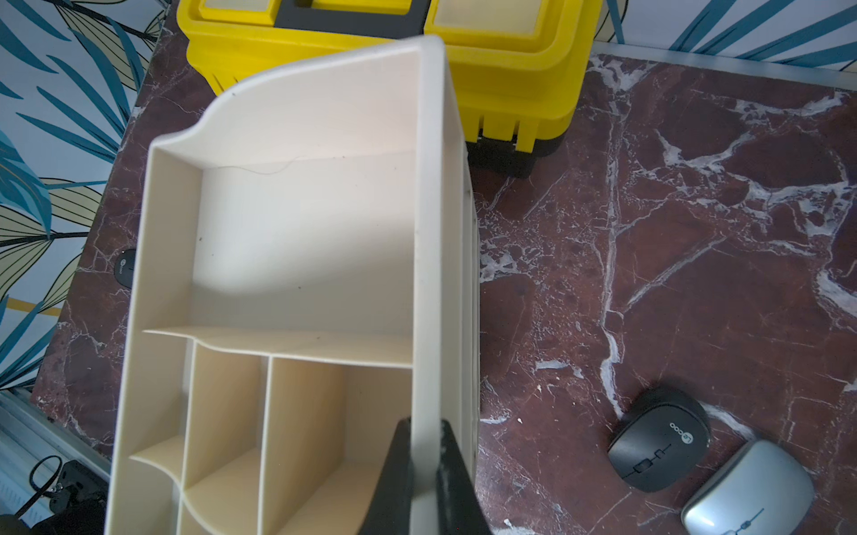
the black mouse seen at column 659, row 444 span (inches):
3.9
the yellow toolbox seen at column 519, row 45 or the black mouse seen at column 659, row 444 farther away:
black mouse
